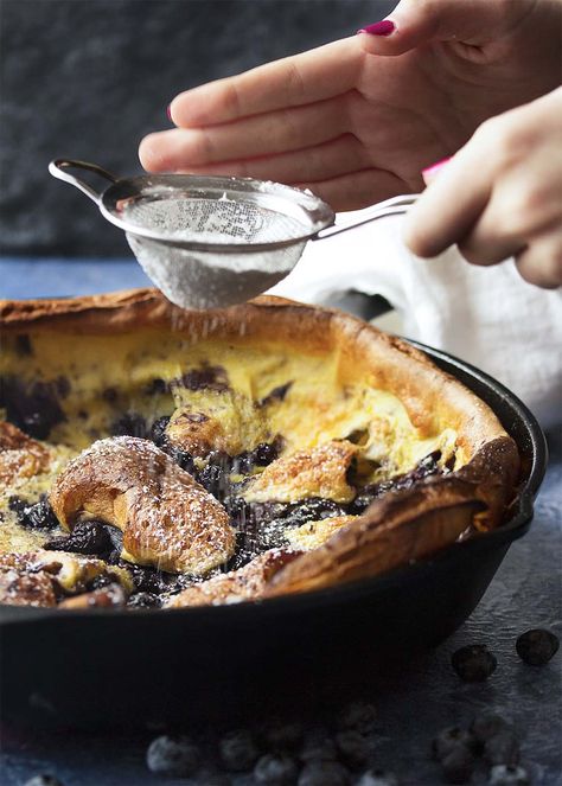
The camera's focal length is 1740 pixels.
> Jaw opening for the scattered blueberry on table at (172, 755)? Measure in mm.
16 mm
> Which is farther away in this picture, the sieve mesh screen or the scattered blueberry on table at (172, 755)?
the sieve mesh screen
> Measure the sieve mesh screen for me, longest side. Measure in mm.
69 mm
> For this image, determine the depth of the fine mesh sieve. Measure in mm.
647 mm
